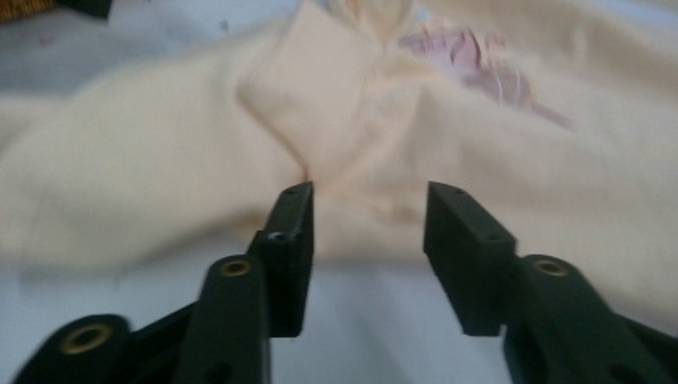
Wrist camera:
(1) how far away is the cloth at [400, 120] from the spot at [677, 180]
1) 6.8 cm
2) 13.3 cm
Solution: 2)
(2) how far away is the spot at [443, 325] from the spot at [381, 23]
1) 47.0 cm
2) 9.7 cm
3) 21.4 cm
4) 103.4 cm
Solution: 3)
(3) how far away is the spot at [371, 184] from the spot at [563, 290]
1) 5.9 cm
2) 3.1 cm
3) 10.9 cm
Solution: 3)
(4) how far away is the spot at [189, 279] from the spot at [531, 48]
1) 24.7 cm
2) 15.6 cm
Solution: 1)
(5) Find the distance between the cloth at [400, 120] and the camera.
1) 4.1 cm
2) 19.0 cm
3) 8.8 cm
4) 41.2 cm
Solution: 2)
(6) Which is closest to the camera between the spot at [189, 279] and the spot at [381, 23]?
1) the spot at [189, 279]
2) the spot at [381, 23]
Solution: 1)
(7) Of the spot at [563, 290] and the spot at [677, 180], which one is farther from the camera?
1) the spot at [563, 290]
2) the spot at [677, 180]
Solution: 2)
